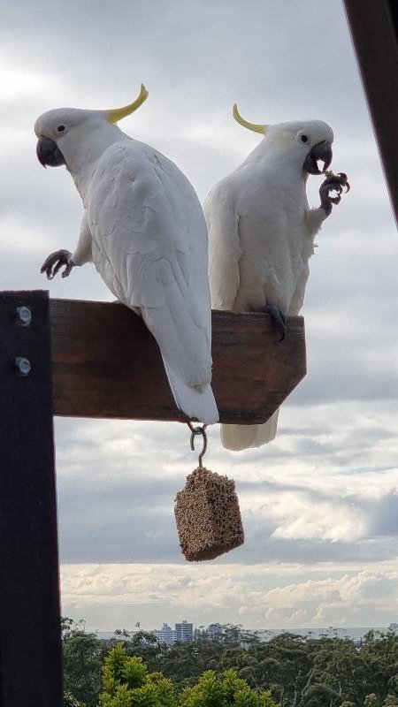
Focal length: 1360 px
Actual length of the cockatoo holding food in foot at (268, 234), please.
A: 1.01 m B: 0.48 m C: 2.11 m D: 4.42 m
B

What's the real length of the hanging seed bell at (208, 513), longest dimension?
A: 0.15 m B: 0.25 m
A

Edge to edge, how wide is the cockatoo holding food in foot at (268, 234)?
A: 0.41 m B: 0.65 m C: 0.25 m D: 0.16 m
D

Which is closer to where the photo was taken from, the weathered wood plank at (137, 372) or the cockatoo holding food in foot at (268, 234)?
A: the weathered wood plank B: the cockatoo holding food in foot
A

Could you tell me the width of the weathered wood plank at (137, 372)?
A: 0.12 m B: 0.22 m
A

